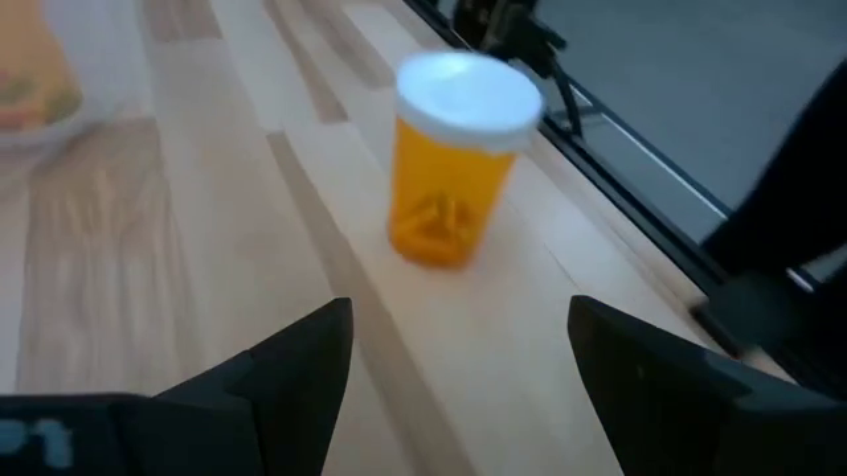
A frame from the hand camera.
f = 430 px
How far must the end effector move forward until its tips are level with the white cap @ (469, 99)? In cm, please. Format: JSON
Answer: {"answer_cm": 5.3}
